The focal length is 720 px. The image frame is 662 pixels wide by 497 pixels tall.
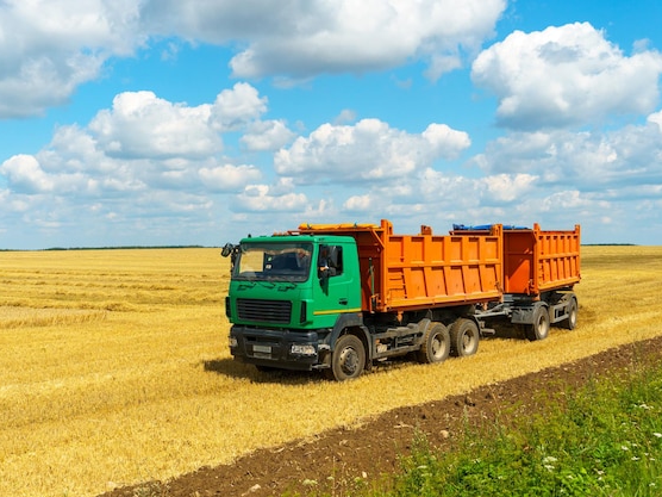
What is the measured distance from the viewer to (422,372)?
14.1m

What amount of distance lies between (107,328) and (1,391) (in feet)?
29.2

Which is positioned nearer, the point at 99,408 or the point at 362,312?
the point at 99,408

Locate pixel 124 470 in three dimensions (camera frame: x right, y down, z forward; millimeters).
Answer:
(-2342, 2511, 8090)

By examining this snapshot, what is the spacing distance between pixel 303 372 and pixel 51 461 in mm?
6422

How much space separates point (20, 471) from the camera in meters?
8.11

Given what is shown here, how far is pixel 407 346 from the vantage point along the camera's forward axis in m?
14.8

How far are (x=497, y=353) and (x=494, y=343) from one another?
184 centimetres

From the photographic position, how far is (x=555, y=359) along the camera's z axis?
586 inches

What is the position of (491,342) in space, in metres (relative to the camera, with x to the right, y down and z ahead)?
(4.15, 2.44, 18.63)

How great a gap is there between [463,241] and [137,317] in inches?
501

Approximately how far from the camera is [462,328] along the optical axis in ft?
52.7

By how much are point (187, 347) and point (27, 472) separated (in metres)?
9.29

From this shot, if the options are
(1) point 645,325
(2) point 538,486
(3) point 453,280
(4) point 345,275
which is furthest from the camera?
(1) point 645,325

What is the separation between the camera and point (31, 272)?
54.1m

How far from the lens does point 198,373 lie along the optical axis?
13963 millimetres

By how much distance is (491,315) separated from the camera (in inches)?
698

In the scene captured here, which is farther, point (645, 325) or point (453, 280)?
point (645, 325)

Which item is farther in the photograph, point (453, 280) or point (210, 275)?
point (210, 275)

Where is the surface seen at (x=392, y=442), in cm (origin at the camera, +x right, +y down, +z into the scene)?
(74, 236, 870)

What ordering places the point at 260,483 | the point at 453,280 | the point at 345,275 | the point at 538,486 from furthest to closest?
the point at 453,280 → the point at 345,275 → the point at 260,483 → the point at 538,486

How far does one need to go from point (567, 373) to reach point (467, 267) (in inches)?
157

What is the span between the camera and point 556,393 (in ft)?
34.8
